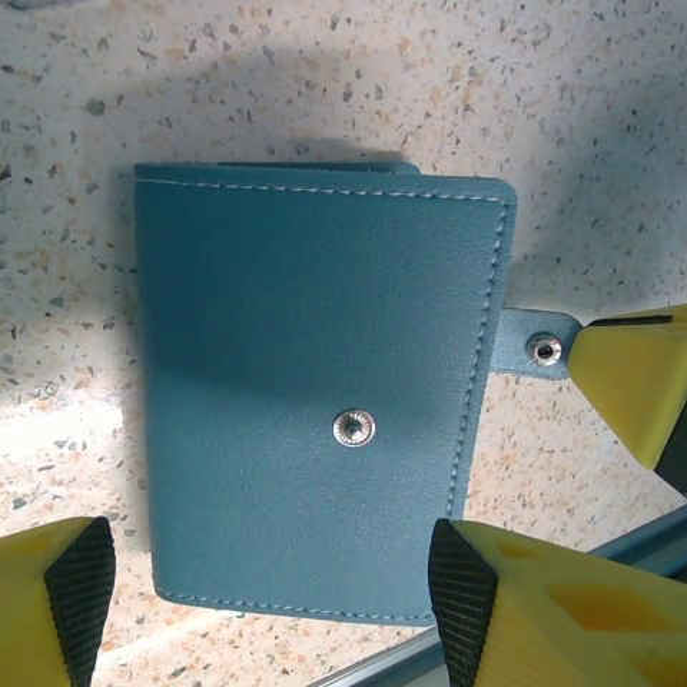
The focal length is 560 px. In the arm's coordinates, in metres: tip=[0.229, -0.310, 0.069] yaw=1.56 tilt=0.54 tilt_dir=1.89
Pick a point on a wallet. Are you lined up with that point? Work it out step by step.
Wallet: pixel (307, 388)
Where the gripper would land: (186, 449)
Offset right in the picture ≈ 0.024 m
Offset up in the picture ≈ 0.015 m
Picture right, in the arm's axes = (cos(yaw), sin(yaw)) = (cos(1.56), sin(1.56)) = (0.011, 1.000)
Picture up, in the arm's axes = (-sin(yaw), cos(yaw)) = (-1.000, 0.011)
Move = offset right * picture right + offset up * picture up = 0.024 * (0.011, 1.000) + 0.015 * (-1.000, 0.011) = (-0.015, 0.024) m
Target = tip + move = (0.229, -0.310) + (-0.015, 0.024) = (0.214, -0.286) m
Length of the move = sqrt((-0.015)^2 + 0.024^2) = 0.028 m
Lined up (within 0.02 m)? 0.028 >= 0.02, so no
